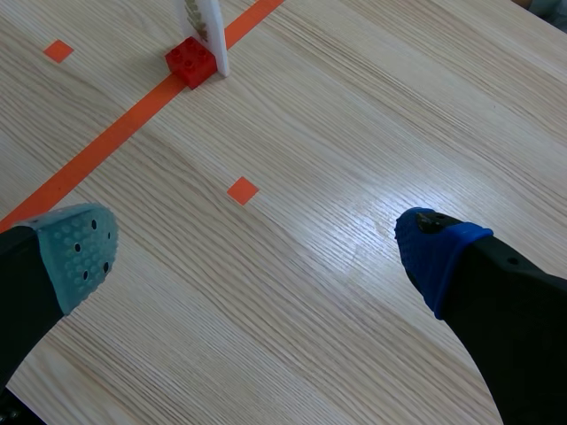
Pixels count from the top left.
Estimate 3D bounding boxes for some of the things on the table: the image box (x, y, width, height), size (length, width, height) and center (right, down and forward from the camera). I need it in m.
1. red toy brick: [166, 37, 51, 52]; [0.037, 0.035, 0.018]; [-0.085, -0.136, 0.320] m

